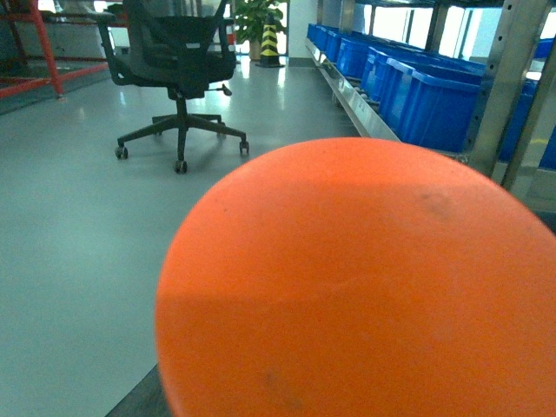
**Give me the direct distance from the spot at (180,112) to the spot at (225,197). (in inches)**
72.2 in.

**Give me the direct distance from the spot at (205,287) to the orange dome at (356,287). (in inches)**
1.1 in.

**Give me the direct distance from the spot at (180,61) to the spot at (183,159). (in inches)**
16.2 in.

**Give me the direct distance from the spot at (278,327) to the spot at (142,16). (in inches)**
63.5 in.

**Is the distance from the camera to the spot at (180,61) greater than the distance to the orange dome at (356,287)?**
Yes.

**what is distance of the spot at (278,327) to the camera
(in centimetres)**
6.0 cm.

